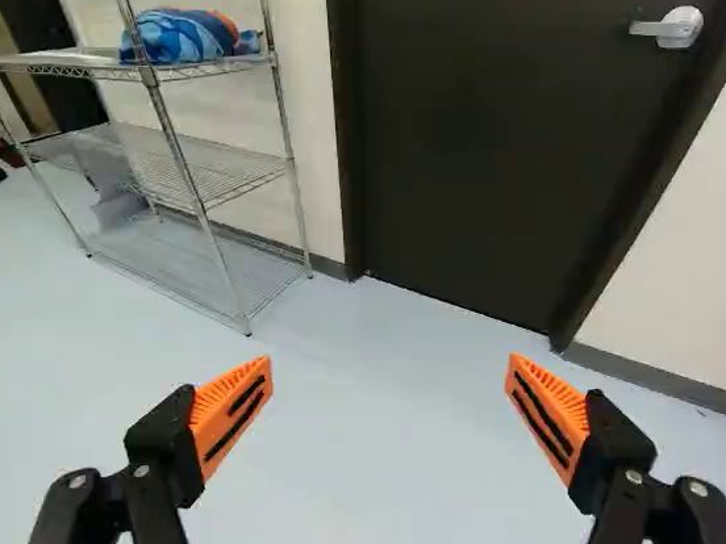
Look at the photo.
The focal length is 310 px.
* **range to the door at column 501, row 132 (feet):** 3.0
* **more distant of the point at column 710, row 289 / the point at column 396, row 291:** point at column 396, row 291
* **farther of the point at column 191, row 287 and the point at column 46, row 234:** point at column 46, row 234
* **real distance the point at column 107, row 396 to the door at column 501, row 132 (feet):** 4.8
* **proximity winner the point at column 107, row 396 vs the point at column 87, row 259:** point at column 107, row 396
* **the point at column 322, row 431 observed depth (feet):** 3.0
